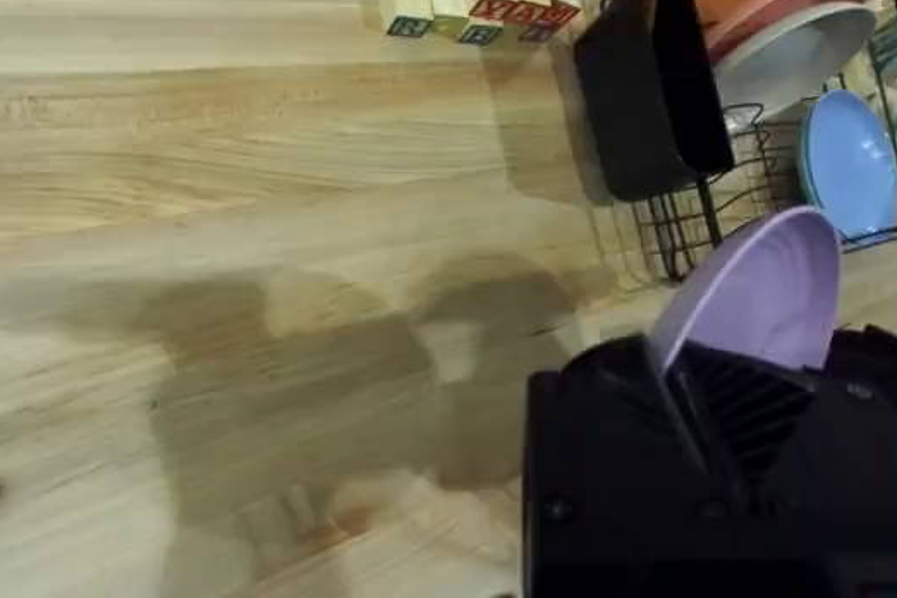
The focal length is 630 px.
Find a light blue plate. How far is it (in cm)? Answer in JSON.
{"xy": [848, 157], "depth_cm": 72.5}
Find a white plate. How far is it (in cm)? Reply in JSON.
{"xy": [779, 67], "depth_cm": 59.8}
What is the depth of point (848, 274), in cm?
73.9
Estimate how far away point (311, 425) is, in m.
0.409
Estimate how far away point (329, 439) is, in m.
0.414
